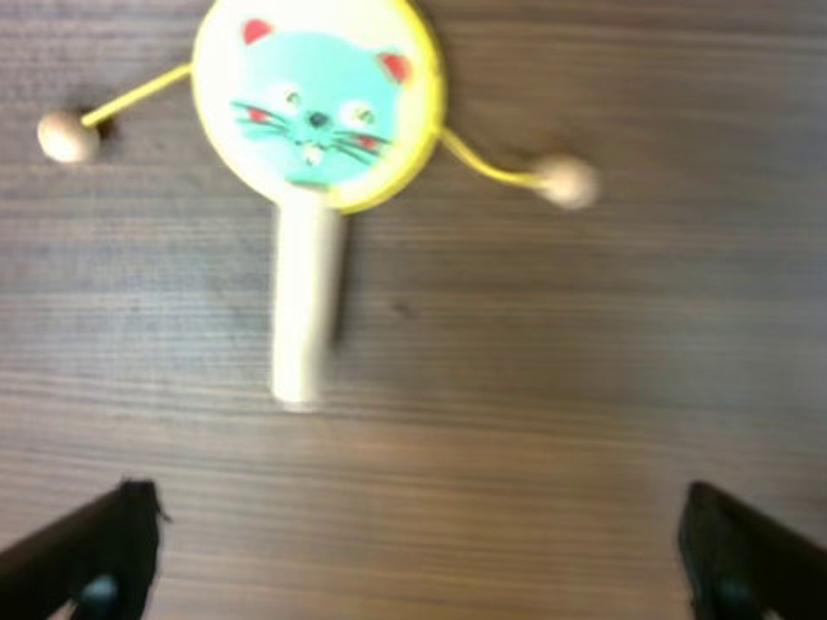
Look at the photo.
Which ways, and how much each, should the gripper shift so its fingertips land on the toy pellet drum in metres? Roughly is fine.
0.02 meters left, 0.07 meters up and 0.05 meters forward
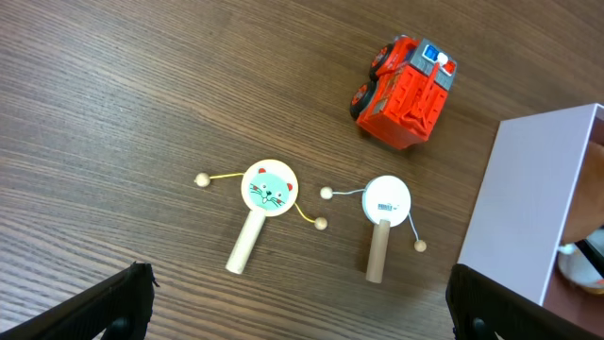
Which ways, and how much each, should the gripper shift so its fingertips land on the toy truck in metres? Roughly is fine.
0.07 meters right, 0.02 meters up and 0.16 meters forward
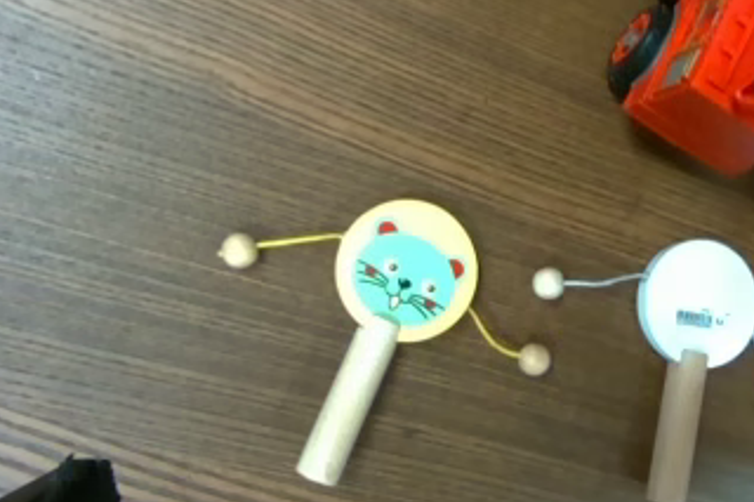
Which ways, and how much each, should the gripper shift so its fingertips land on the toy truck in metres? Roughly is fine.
0.07 meters right, 0.02 meters up and 0.16 meters forward
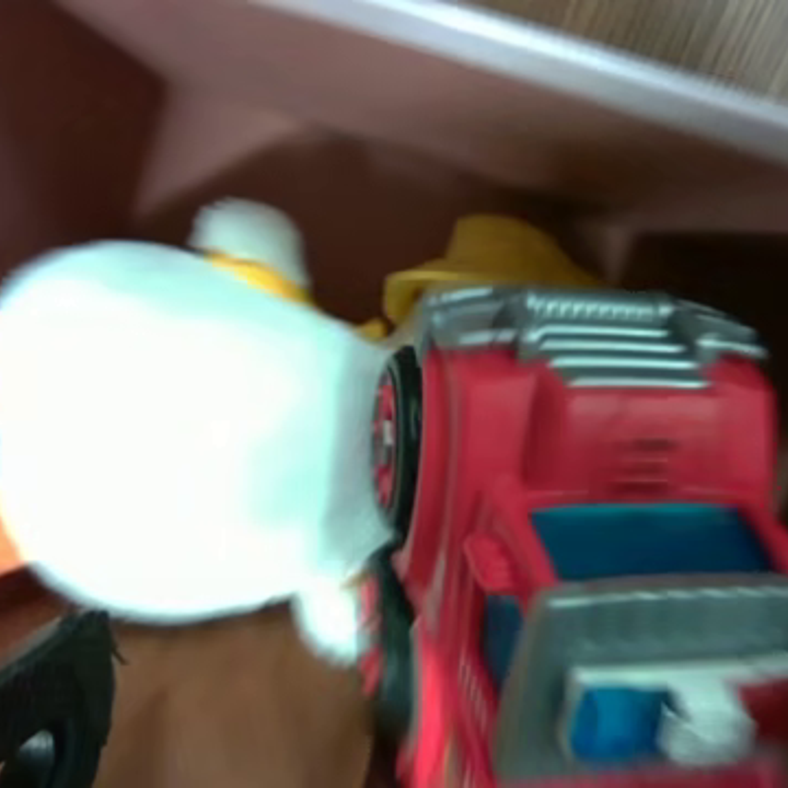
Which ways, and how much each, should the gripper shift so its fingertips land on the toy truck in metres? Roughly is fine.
0.02 meters right, 0.02 meters up and 0.02 meters back
